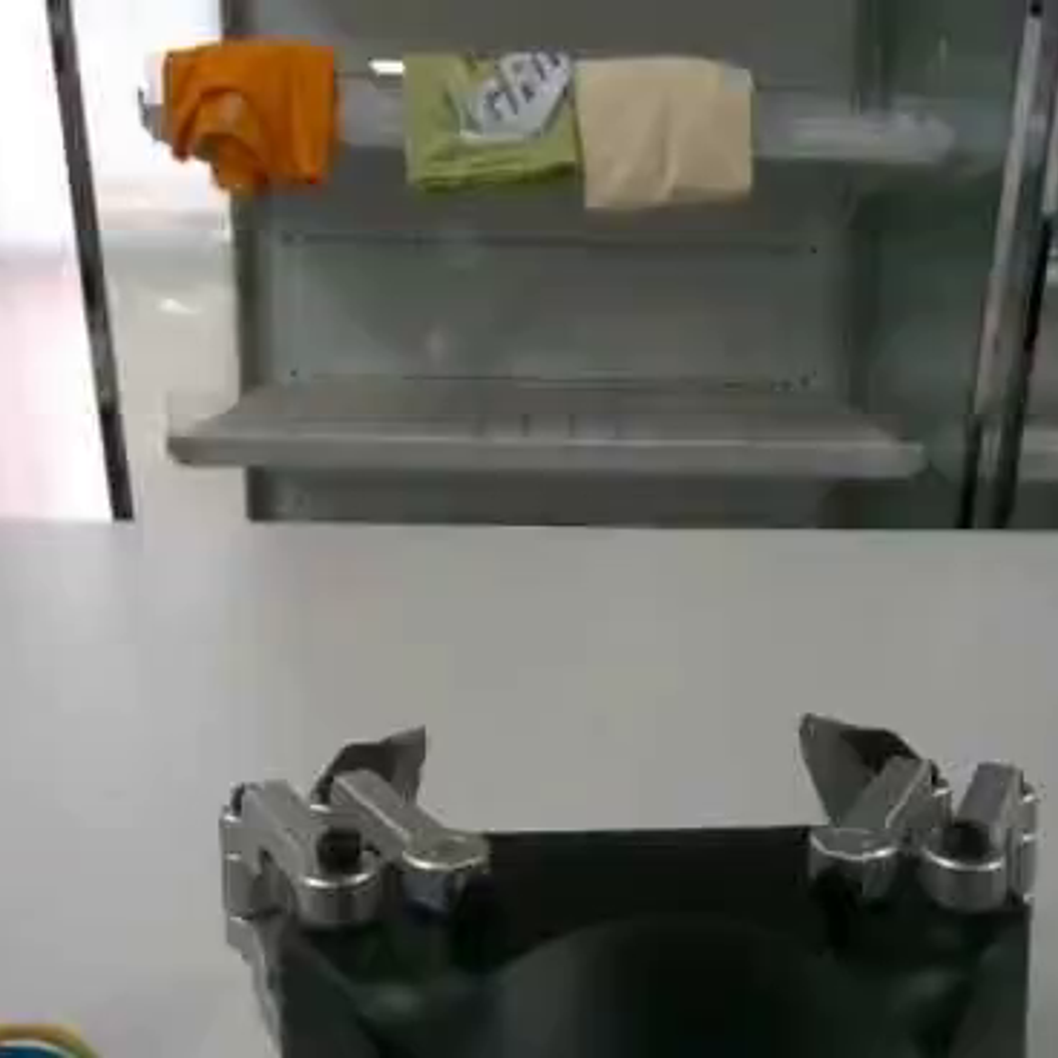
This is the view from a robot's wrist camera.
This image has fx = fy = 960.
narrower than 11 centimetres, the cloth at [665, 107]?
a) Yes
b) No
b
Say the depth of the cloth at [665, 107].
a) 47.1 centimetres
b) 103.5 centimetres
b
